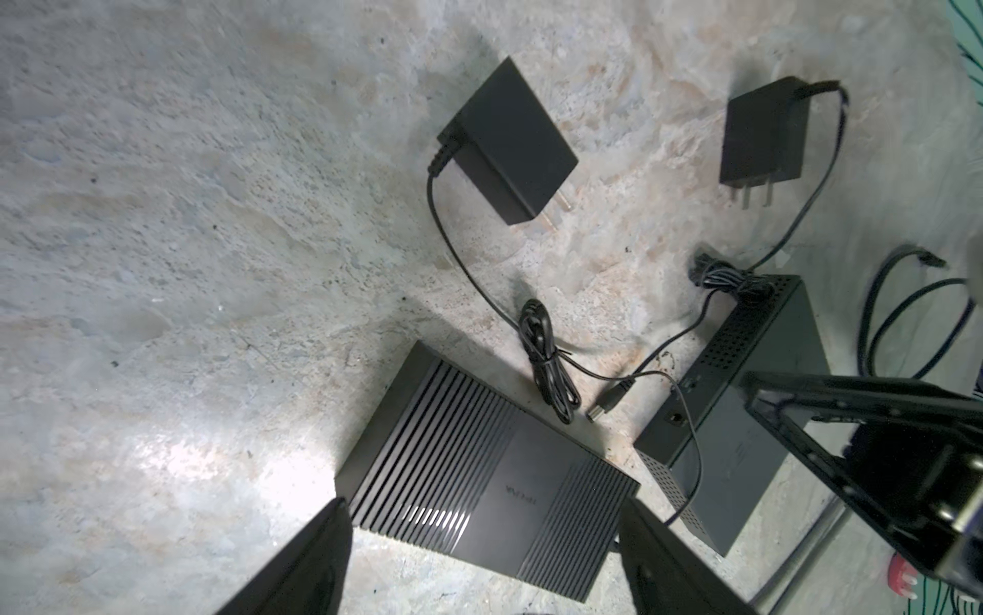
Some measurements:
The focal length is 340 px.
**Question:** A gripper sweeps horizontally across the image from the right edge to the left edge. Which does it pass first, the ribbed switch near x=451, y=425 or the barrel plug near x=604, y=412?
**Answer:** the barrel plug

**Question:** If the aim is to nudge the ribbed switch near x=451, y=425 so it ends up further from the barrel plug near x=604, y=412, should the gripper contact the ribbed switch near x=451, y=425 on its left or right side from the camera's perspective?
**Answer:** right

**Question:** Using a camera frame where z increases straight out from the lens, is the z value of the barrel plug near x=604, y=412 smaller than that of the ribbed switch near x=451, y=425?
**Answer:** no

